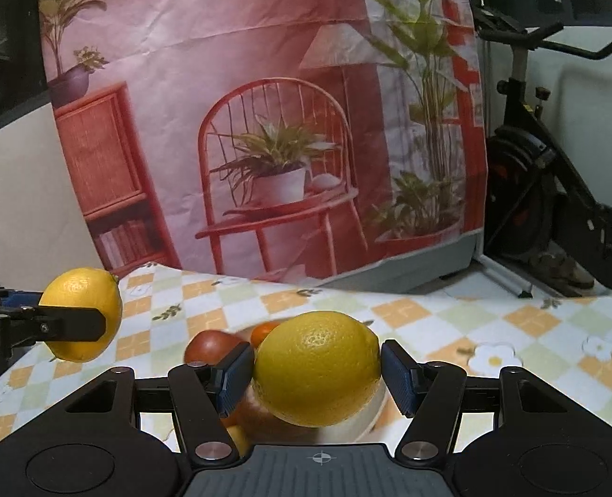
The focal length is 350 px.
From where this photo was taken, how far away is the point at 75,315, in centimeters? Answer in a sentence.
Relative to the camera, the point at 75,315 sits at a depth of 15.3 cm.
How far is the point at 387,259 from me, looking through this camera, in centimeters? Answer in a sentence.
Looking through the camera, the point at 387,259 is about 110.3 cm away.
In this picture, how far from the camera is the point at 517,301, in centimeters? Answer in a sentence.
Measured from the camera, the point at 517,301 is 36.9 cm away.
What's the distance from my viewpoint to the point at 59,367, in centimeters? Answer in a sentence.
The scene depth at the point at 59,367 is 38.9 cm.
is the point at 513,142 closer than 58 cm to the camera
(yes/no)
No.
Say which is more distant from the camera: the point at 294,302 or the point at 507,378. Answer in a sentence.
Of the point at 294,302 and the point at 507,378, the one with the larger depth is the point at 294,302.
